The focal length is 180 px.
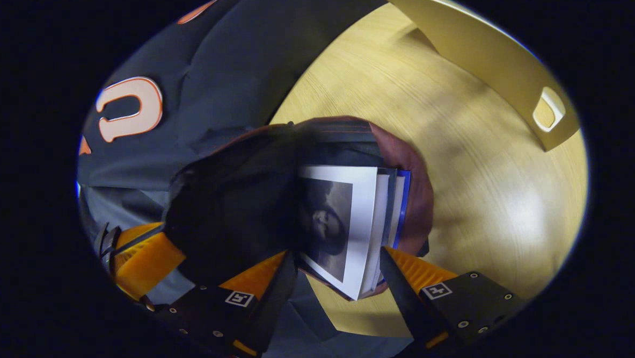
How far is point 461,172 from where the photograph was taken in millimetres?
167

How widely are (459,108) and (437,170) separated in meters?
0.109

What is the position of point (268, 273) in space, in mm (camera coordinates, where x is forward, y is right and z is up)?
(105, -37, -78)

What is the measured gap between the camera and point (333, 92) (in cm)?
34.8

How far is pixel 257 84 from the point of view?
0.395 meters

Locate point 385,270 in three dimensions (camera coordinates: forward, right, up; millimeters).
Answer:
(118, 56, -88)

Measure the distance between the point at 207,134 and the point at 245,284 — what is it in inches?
22.79

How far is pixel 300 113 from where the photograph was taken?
0.453m

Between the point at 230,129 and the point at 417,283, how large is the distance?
0.639 metres

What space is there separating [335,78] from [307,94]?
0.110 m

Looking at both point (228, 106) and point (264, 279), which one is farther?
point (228, 106)

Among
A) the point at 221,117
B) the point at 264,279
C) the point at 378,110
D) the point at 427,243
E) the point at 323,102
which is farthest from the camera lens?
the point at 221,117

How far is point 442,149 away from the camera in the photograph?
18.6 cm

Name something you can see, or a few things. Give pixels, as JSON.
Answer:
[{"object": "handle cut-out", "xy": [548, 111]}, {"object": "white-covered book", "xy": [360, 221]}, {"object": "blue-edged book", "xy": [402, 210]}]

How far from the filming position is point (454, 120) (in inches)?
6.50

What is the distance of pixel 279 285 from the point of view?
0.097 metres

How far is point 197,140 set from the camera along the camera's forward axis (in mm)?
481

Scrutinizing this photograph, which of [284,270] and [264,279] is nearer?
[264,279]
